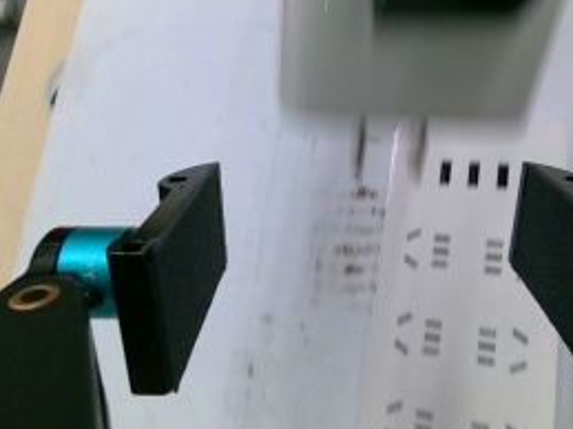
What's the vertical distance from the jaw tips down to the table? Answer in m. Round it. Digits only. 0.16
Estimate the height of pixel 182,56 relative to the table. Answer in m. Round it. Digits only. 0.00
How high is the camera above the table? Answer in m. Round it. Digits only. 0.27
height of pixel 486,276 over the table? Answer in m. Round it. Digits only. 0.03
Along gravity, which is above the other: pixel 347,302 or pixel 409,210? pixel 409,210
